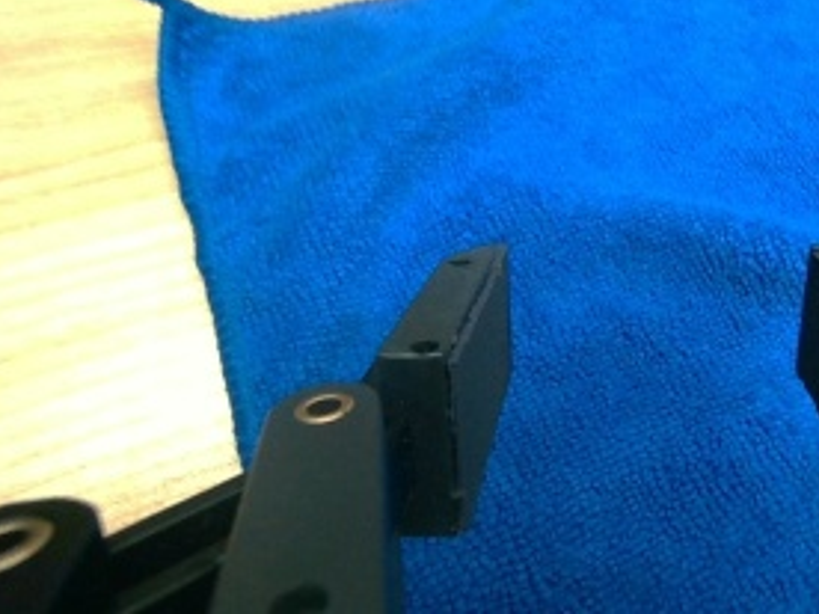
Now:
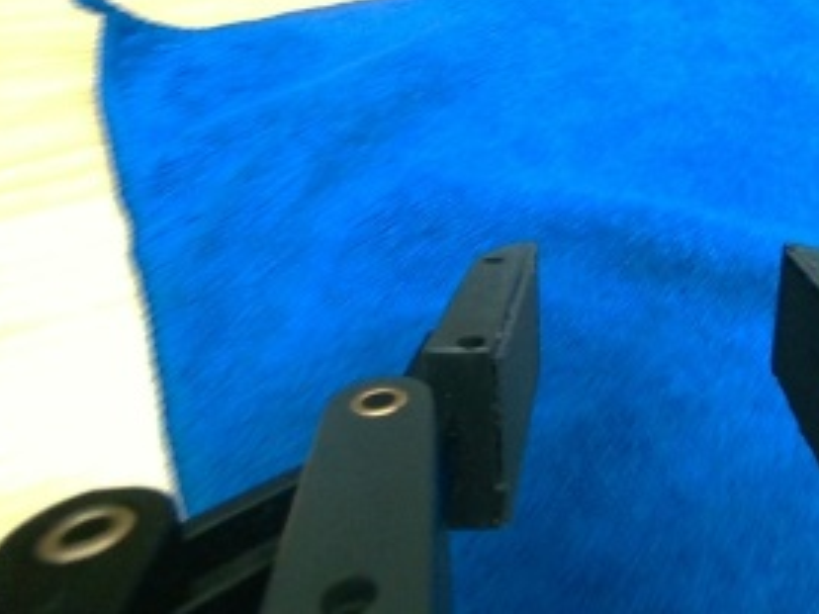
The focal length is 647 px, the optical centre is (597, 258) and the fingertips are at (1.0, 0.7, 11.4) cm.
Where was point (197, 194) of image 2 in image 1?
[264, 195]
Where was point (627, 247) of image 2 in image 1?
[709, 256]
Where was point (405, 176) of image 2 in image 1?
[475, 177]
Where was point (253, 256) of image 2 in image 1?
[326, 261]
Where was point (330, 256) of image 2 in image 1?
[402, 261]
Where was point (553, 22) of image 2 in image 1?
[618, 16]
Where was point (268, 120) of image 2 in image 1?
[336, 117]
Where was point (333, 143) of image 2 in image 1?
[403, 143]
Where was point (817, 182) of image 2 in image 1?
out of view
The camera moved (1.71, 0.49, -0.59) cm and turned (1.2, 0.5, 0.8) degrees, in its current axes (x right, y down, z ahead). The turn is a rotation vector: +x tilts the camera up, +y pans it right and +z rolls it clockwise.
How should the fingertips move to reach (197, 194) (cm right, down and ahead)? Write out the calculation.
Same point in image 1: (264, 195)
Lens distortion: small
With the camera's turn undone = (264, 195) rotated by (-1.2, -0.5, -0.8) degrees = (257, 213)
Shift in x = 257 - 197 = 60 px
Pixels from centre = 257 - 597 = -340 px
Depth = (focal length × move right - pixels from centre × move ahead) / shift = (647 × 1.71 - (-340) × (-0.59)) / 60 = (1106.37 - 200.6) / 60 = 905.77 / 60 = 15.1 cm
Right of the camera = (x - centre x) × depth / focal length = (197 - 597) × 15.1 / 647 = -9.3 cm
Down from the camera = (y - centre y) × depth / focal length = (194 - 258) × 15.1 / 647 = -1.5 cm
Offset = (right, down, depth) - fingertips = (-9.3, -1.5, 15.1) - (1.0, 0.7, 11.4) = (-10.3, -2.2, 3.7) cm
Between the fingers? no
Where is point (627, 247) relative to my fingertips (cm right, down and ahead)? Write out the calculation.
Same point in image 1: (709, 256)
Lens distortion: small
With the camera's turn undone = (709, 256) rotated by (-1.2, -0.5, -0.8) degrees = (703, 268)
Shift in x = 703 - 627 = 76 px
Pixels from centre = 703 - 597 = 106 px
Depth = (focal length × move right - pixels from centre × move ahead) / shift = (647 × 1.71 - 106 × (-0.59)) / 76 = (1106.37 - (-62.54)) / 76 = 1168.91 / 76 = 15.4 cm
Right of the camera = (x - centre x) × depth / focal length = (627 - 597) × 15.4 / 647 = 0.7 cm
Down from the camera = (y - centre y) × depth / focal length = (247 - 258) × 15.4 / 647 = -0.3 cm
Offset = (right, down, depth) - fingertips = (0.7, -0.3, 15.4) - (1.0, 0.7, 11.4) = (-0.3, -1.0, 4.0) cm
Between the fingers? no
